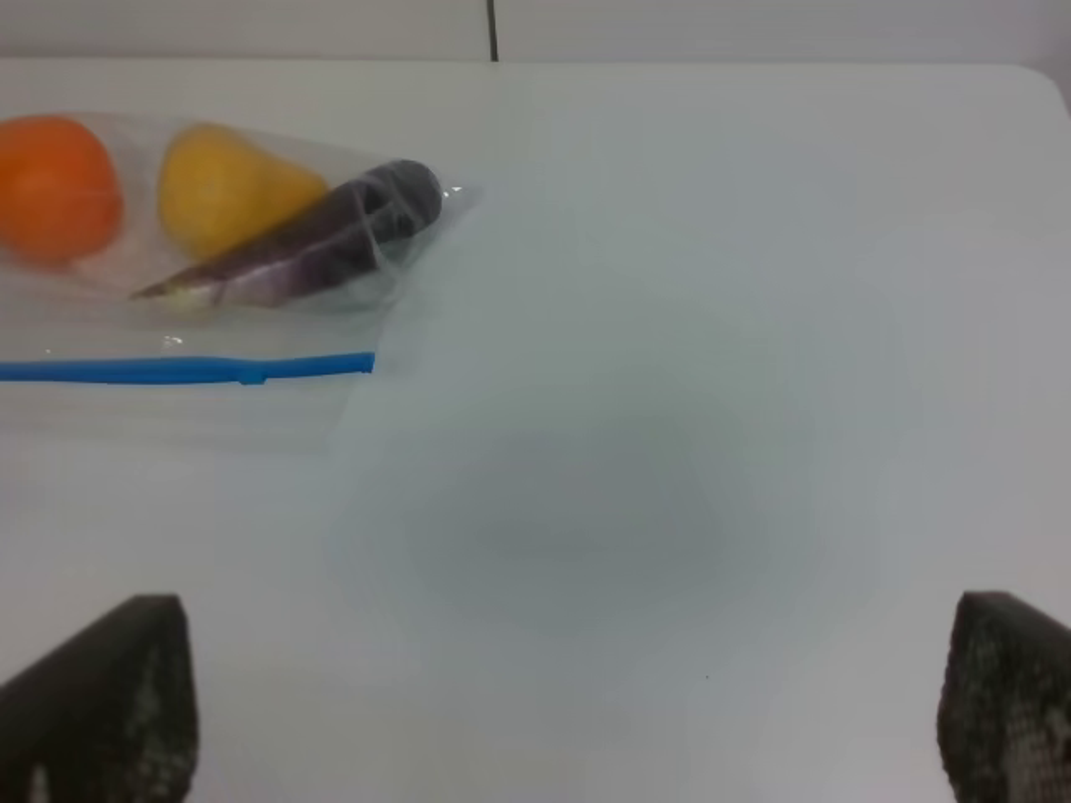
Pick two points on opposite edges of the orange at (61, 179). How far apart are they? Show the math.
Physical size ~ 7.6 cm
Edges: (61, 117), (61, 263)
Size in the image = 263 - 117 = 146 px
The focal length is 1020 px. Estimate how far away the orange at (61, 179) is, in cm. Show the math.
Depth = focal length * physical size / size in the image = 1020 * 7.6 / 146 = 53.1 cm
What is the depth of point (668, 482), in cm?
46.2
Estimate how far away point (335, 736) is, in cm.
39.2
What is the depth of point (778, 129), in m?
0.629
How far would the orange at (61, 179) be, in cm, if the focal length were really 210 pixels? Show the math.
Depth = focal length * physical size / size in the image = 210 * 7.6 / 146 = 10.9 cm
